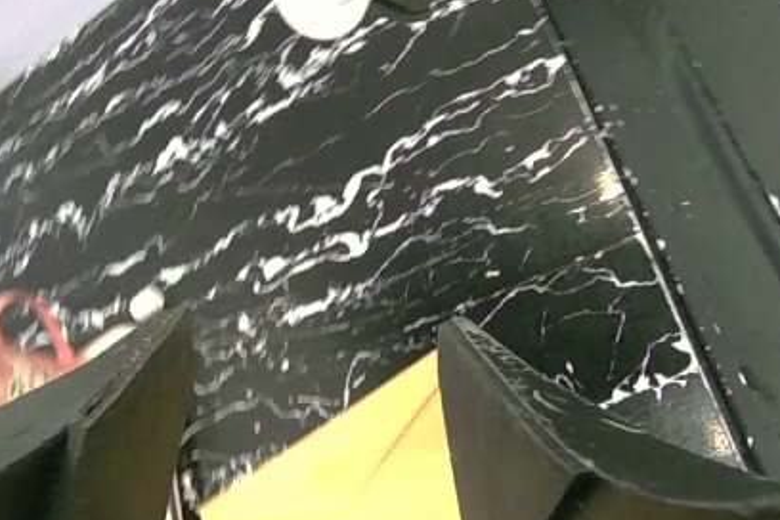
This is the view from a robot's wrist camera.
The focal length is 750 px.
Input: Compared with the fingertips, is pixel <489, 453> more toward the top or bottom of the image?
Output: Bottom
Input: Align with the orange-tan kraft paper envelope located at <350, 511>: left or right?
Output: Right
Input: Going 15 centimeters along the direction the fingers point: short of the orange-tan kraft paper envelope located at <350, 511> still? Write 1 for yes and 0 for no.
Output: 0
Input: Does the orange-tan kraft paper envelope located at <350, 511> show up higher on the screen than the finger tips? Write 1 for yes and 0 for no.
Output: 0
